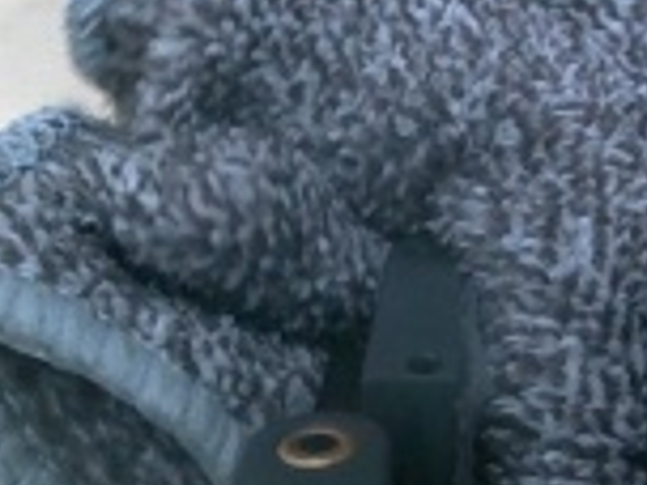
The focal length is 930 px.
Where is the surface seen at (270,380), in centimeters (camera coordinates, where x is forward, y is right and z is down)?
(8.4, -0.4, 1.2)

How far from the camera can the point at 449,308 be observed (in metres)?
0.077

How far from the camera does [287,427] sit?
70 mm

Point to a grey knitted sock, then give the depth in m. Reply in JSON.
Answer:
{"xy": [500, 134], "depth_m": 0.086}

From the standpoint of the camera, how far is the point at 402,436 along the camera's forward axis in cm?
6.9

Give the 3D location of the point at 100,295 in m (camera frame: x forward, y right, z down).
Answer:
(0.083, -0.019, 0.005)

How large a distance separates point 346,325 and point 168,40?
3.0cm

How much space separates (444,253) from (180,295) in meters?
0.024

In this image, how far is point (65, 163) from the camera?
0.291 feet

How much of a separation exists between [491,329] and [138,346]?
0.030 metres

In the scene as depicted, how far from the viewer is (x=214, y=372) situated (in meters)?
0.084

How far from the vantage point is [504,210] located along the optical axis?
0.276ft

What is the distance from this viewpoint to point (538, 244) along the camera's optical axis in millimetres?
83

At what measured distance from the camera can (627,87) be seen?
3.53 inches

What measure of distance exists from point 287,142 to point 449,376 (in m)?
0.029
